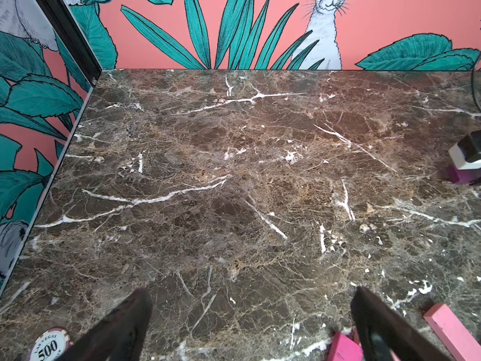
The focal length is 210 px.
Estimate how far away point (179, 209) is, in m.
0.323
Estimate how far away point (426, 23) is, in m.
0.487
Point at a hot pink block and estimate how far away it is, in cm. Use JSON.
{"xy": [467, 351], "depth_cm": 24.4}
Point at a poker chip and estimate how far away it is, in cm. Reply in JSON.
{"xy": [52, 344], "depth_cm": 23.5}
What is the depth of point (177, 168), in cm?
36.0
